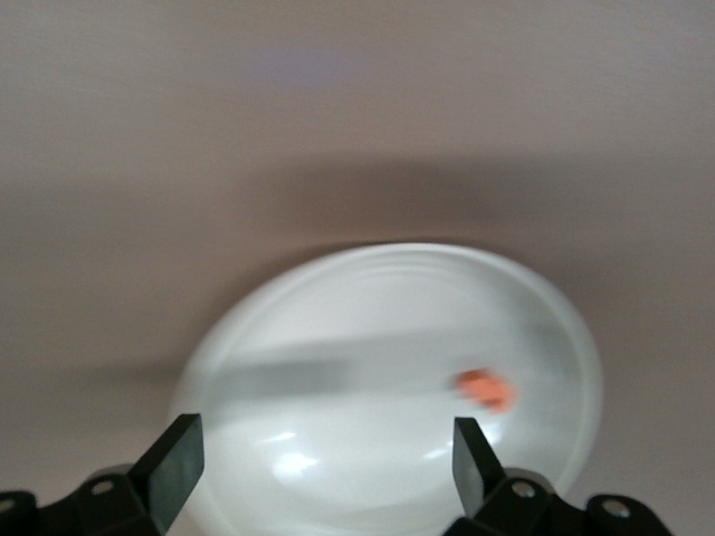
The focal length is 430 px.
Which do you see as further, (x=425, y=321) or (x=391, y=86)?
(x=425, y=321)

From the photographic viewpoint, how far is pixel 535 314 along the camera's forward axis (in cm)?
20.7

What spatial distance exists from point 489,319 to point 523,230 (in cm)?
4.6

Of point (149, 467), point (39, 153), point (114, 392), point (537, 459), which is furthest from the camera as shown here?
point (537, 459)

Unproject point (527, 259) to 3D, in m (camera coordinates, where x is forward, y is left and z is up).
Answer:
(0.209, -0.081, 0.005)

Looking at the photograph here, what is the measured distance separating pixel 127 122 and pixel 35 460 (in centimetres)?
17.4

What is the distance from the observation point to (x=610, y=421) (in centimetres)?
24.9

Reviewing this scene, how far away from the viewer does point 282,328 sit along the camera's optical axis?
20.0 centimetres

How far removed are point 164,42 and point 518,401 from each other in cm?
23.2

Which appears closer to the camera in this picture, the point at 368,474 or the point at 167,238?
the point at 167,238

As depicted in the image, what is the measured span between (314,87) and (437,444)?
190 millimetres

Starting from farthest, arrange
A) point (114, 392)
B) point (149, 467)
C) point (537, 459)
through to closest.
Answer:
point (537, 459) → point (114, 392) → point (149, 467)

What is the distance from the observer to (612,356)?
0.769ft

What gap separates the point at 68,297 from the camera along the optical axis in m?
0.188

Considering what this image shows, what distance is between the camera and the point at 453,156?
0.189 metres

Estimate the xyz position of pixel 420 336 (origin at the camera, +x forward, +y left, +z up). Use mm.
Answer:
(212, -30, -33)

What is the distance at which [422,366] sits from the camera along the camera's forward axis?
0.715ft

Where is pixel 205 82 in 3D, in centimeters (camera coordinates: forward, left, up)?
(16.8, 6.1, 7.3)

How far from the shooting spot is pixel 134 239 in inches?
7.23

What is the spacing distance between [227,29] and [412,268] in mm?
122

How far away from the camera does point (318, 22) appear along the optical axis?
0.544 feet

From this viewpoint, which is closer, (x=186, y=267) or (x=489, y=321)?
(x=186, y=267)

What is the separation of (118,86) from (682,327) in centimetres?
29.6
